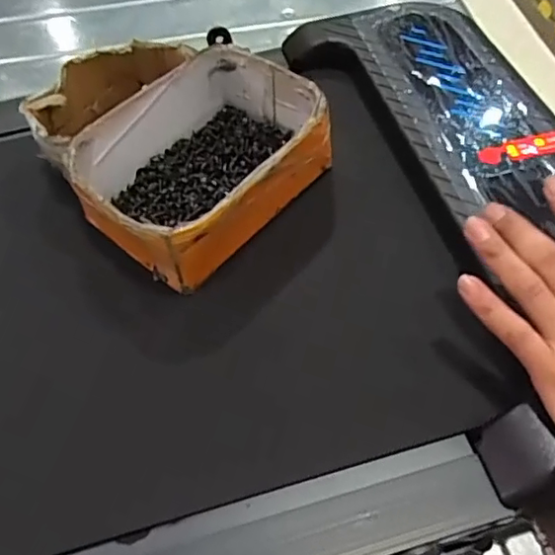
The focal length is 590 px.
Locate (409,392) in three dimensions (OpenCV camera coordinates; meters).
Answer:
(0.093, 0.081, 0.418)

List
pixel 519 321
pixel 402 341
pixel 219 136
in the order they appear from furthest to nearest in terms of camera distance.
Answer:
pixel 219 136
pixel 402 341
pixel 519 321

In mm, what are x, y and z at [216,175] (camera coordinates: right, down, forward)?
(-52, -87, 503)

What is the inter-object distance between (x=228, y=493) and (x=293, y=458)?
0.173 feet

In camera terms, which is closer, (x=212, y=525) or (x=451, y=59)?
(x=212, y=525)

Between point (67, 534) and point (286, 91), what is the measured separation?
374mm

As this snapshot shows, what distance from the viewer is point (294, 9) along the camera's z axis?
2.770 ft

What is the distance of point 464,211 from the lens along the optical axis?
1.431 ft

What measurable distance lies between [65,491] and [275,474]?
0.482ft

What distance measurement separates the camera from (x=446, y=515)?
1.126ft

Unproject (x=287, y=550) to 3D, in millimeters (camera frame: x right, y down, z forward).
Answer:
(6, 157, 340)

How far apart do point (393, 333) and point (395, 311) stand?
0.64 inches

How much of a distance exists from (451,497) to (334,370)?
12.4 cm

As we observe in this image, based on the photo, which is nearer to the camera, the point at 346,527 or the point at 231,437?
the point at 346,527

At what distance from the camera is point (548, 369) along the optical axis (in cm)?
32.7

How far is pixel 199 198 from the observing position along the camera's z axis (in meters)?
0.484

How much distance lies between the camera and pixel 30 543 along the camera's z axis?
0.389 metres

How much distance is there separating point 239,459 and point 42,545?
14.1 centimetres

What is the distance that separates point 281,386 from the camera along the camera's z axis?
445mm

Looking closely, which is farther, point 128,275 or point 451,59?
point 451,59

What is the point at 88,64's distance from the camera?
20.24 inches

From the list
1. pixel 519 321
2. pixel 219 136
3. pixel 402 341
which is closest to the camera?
pixel 519 321

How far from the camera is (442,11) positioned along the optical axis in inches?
23.72
